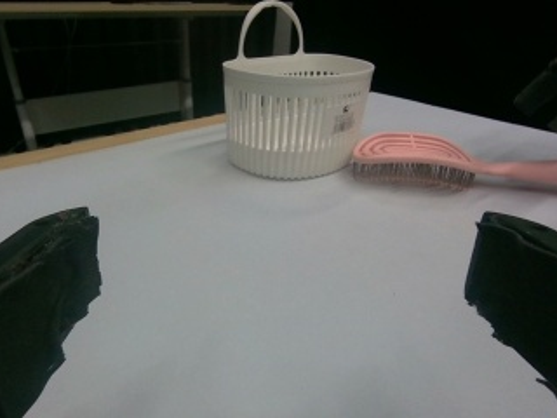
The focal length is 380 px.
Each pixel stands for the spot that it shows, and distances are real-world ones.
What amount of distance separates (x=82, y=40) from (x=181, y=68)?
471 mm

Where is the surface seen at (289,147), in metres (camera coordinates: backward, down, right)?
(-0.360, -0.059, 0.010)

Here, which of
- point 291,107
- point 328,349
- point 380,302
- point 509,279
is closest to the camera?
point 509,279

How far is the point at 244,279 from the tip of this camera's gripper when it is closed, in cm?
14.0

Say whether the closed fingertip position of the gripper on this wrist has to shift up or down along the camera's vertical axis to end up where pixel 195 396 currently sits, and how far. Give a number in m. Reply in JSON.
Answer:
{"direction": "down", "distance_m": 0.079}

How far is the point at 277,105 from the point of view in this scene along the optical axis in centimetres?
34.0

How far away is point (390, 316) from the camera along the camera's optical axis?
0.23m

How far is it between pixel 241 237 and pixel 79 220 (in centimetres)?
21.1

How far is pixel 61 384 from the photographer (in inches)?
6.67

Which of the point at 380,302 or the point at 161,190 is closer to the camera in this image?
the point at 380,302

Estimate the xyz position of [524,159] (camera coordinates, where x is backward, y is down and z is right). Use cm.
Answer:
(-47.3, -5.9, 29.1)

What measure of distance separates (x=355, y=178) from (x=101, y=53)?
71.87 inches

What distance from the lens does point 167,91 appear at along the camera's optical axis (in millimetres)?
1853

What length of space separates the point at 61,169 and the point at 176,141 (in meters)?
0.14

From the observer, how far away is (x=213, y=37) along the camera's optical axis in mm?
2315

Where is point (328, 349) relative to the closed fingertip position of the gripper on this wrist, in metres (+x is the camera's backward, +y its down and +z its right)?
(-0.089, 0.067, 0.026)

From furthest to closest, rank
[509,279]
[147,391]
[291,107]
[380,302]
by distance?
1. [291,107]
2. [380,302]
3. [147,391]
4. [509,279]

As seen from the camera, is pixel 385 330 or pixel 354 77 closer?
pixel 385 330

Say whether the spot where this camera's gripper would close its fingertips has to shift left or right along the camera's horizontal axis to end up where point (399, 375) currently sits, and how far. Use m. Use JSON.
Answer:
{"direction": "right", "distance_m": 0.060}

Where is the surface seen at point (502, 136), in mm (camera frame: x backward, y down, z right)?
(-544, -99, 305)

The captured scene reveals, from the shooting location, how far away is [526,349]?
0.264 feet

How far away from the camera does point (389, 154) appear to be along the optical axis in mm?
366

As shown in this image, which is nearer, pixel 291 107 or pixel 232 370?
pixel 232 370

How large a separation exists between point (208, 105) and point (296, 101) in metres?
2.33

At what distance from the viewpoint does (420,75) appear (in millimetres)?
1192

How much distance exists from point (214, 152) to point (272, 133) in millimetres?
109

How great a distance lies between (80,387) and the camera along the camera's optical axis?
6.65 inches
